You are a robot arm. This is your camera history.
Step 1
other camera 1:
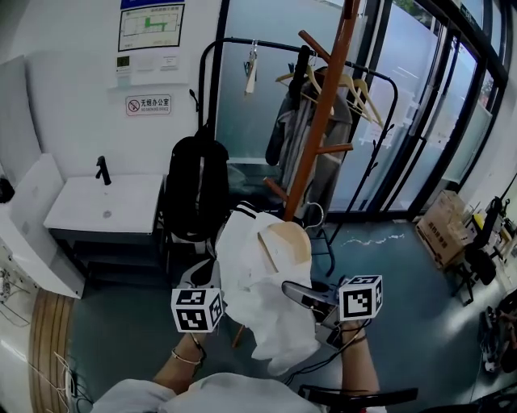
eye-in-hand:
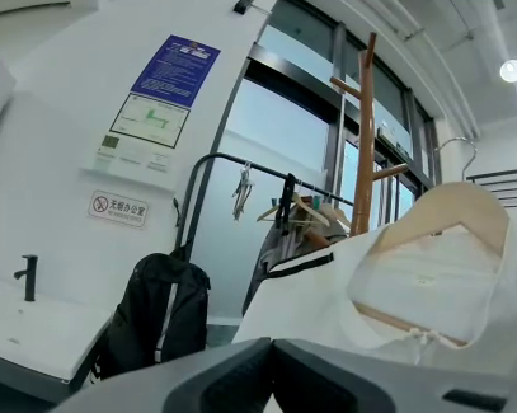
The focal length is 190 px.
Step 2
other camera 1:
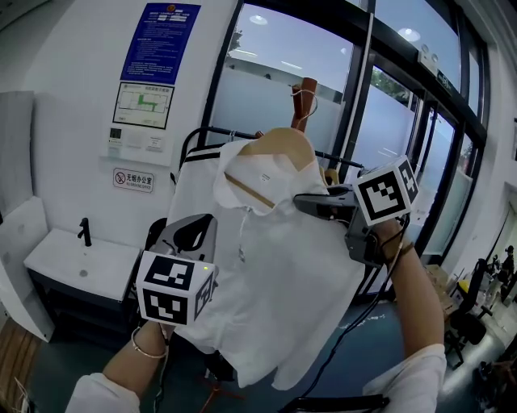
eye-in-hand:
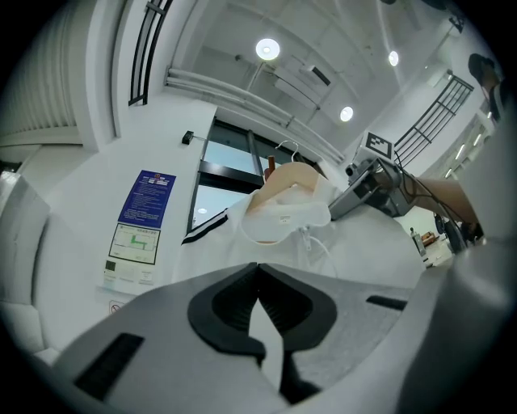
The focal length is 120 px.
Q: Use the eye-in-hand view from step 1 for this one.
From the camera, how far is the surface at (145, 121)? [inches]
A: 30.6 inches.
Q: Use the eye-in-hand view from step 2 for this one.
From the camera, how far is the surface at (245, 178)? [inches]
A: 66.1 inches.
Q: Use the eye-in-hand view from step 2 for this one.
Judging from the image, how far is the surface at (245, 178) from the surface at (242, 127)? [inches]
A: 78.5 inches.
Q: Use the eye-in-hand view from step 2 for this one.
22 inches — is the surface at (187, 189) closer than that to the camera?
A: No.
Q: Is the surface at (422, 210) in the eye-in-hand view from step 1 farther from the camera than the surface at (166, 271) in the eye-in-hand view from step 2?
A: No.
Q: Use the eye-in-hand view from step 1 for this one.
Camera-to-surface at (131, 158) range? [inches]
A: 28.8 inches.
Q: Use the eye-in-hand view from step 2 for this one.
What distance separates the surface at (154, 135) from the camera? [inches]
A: 39.5 inches.
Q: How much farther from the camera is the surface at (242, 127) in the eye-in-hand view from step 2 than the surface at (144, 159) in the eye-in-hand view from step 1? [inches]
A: 82.7 inches.
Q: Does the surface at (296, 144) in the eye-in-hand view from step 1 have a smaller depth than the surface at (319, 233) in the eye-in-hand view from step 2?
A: No.
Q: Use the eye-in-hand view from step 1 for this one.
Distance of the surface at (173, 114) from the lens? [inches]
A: 32.7 inches.
